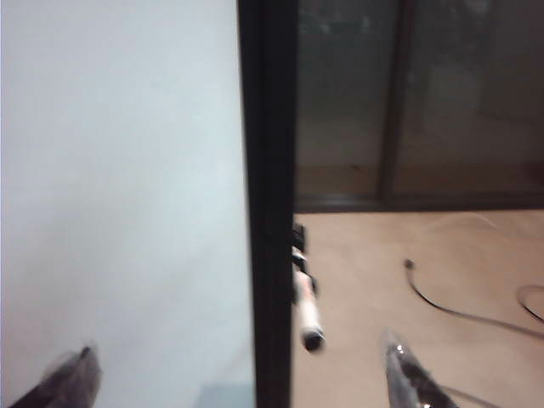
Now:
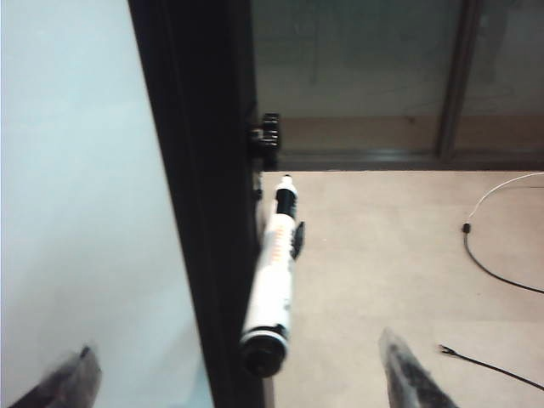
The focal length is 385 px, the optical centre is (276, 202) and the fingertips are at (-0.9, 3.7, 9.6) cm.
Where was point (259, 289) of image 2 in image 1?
[302, 311]
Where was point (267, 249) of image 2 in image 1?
[299, 291]
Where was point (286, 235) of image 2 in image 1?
[307, 284]
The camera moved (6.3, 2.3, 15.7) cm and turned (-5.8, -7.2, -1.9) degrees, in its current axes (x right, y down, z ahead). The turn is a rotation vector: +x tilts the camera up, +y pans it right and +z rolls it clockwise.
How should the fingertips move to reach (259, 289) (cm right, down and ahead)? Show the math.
Same point in image 1: (302, 311)
Lens distortion: small
Corrected for the turn = (302, 311) rotated by (5.8, 7.2, 1.9) degrees = (347, 273)
Disparity in x = 347 − 259 = 88 px
Pixels from centre = 347 − 276 = 71 px
Depth = (focal length × move right − pixels from centre × move ahead) ÷ disparity = (385 × 6.3 − 71 × 15.7) ÷ 88 = (2425.5 − 1114.7) ÷ 88 = 1310.8 ÷ 88 = 14.9 cm
Right of the camera = (x − centre x) × depth ÷ focal length = (259 − 276) × 14.9 ÷ 385 = -0.7 cm
Down from the camera = (y − centre y) × depth ÷ focal length = (289 − 202) × 14.9 ÷ 385 = 3.4 cm
From the fingertips = (right, down, depth) − fingertips = (-0.7, 3.4, 14.9) − (-0.9, 3.7, 9.6) = (0.2, -0.3, 5.3) cm
Between the fingers? no
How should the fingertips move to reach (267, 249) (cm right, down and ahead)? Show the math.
Same point in image 1: (299, 291)
Lens distortion: small
Corrected for the turn = (299, 291) rotated by (5.8, 7.2, 1.9) degrees = (345, 253)
Disparity in x = 345 − 267 = 78 px
Pixels from centre = 345 − 276 = 69 px
Depth = (focal length × move right − pixels from centre × move ahead) ÷ disparity = (385 × 6.3 − 69 × 15.7) ÷ 78 = (2425.5 − 1083.3) ÷ 78 = 1342.2 ÷ 78 = 17.2 cm
Right of the camera = (x − centre x) × depth ÷ focal length = (267 − 276) × 17.2 ÷ 385 = -0.4 cm
Down from the camera = (y − centre y) × depth ÷ focal length = (249 − 202) × 17.2 ÷ 385 = 2.1 cm
From the fingertips = (right, down, depth) − fingertips = (-0.4, 2.1, 17.2) − (-0.9, 3.7, 9.6) = (0.5, -1.6, 7.6) cm
Between the fingers? no
